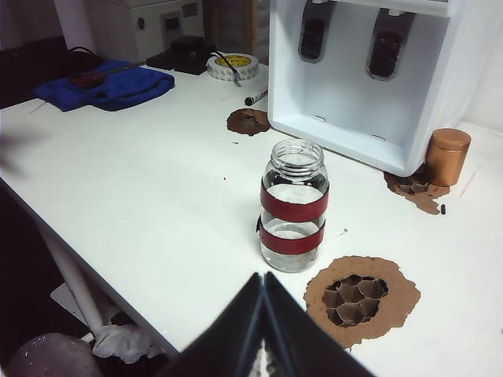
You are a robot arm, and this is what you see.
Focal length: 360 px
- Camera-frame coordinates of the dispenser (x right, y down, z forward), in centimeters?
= (14.3, -14.2, 45.2)
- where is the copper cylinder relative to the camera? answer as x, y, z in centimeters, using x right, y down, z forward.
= (24.7, -5.6, 45.7)
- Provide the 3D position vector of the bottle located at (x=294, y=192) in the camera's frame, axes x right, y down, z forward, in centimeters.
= (3.3, 0.4, 30.9)
